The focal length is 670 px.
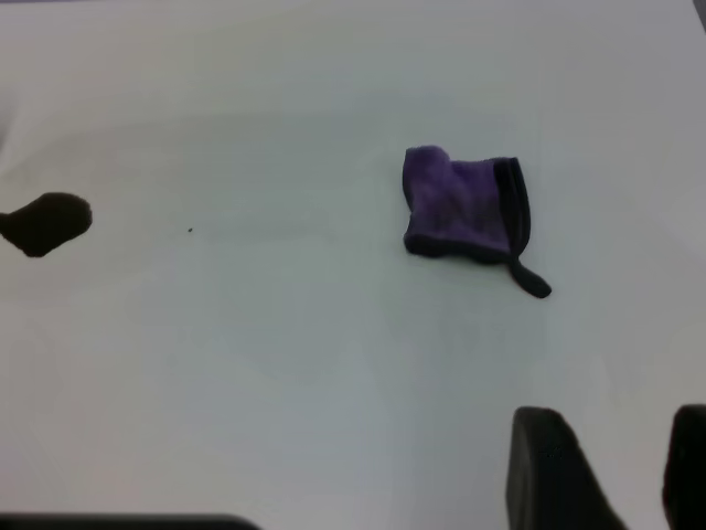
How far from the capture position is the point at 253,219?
603 mm

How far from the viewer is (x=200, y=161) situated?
643 mm

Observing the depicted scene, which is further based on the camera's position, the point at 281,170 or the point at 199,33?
the point at 199,33

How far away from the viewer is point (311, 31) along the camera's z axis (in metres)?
0.737

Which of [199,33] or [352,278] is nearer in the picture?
[352,278]

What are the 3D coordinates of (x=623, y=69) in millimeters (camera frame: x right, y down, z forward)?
(277, -202, 679)

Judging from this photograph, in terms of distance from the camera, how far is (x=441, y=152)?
1.967 feet

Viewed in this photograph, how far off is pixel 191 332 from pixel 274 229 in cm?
11.8

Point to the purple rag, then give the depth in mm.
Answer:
[458,211], 571 mm

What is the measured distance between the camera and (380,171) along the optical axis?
0.625 m

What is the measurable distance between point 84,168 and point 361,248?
0.283 metres

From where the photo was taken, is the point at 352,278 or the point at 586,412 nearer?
the point at 586,412

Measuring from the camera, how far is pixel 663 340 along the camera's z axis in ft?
1.702

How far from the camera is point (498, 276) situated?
21.93 inches

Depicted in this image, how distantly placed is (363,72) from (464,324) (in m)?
0.308

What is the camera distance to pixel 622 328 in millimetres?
526

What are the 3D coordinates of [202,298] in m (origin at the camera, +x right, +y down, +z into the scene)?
(-0.121, 0.023, 0.561)

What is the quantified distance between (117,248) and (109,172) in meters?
0.091
